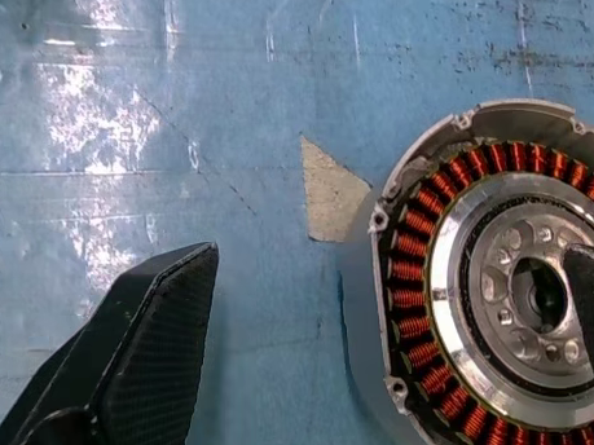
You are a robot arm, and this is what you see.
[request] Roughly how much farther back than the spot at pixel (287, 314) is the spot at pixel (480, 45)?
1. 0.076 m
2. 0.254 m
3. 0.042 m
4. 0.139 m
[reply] 3
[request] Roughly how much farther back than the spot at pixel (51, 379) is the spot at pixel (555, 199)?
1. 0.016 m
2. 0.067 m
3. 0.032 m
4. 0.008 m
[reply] 2
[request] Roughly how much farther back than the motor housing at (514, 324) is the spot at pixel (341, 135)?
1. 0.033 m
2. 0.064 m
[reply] 1
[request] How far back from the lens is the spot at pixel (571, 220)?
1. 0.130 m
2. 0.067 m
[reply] 1
